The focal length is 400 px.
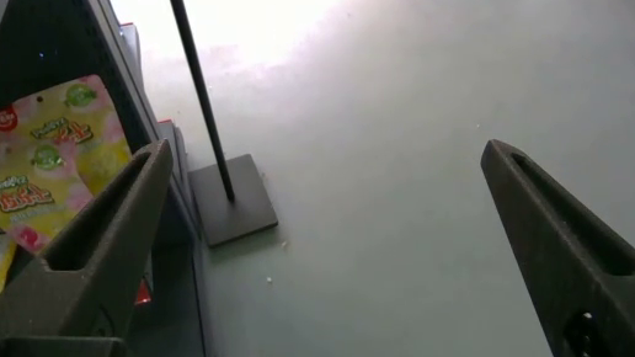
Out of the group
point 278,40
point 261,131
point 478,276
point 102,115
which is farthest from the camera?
point 278,40

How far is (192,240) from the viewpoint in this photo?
3.484ft

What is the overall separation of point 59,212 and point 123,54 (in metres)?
0.308

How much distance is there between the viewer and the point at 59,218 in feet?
1.775

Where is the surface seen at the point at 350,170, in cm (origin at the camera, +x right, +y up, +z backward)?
(11.0, 2.7, -138.5)

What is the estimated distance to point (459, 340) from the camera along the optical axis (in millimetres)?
1090

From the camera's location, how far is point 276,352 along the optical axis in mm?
1048

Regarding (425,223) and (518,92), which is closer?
(425,223)

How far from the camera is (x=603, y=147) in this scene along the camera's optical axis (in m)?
1.485

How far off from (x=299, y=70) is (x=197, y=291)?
100.3cm

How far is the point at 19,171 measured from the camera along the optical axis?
499 millimetres

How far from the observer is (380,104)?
1575 millimetres

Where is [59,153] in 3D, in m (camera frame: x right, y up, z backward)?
(-0.330, 0.032, -0.497)

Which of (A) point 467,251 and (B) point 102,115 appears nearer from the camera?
(B) point 102,115

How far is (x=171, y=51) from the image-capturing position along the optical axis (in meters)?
1.643

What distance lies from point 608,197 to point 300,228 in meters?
1.004

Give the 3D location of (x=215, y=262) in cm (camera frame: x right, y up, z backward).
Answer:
(-29.8, -24.8, -117.6)

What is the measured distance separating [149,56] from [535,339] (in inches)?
65.23

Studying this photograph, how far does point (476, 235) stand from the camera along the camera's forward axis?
4.131 ft

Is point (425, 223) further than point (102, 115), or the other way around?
point (425, 223)

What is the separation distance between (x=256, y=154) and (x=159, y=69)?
0.580 m

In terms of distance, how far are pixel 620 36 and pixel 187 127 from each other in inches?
75.77

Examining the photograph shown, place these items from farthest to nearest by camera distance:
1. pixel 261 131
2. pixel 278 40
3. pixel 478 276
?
1. pixel 278 40
2. pixel 261 131
3. pixel 478 276
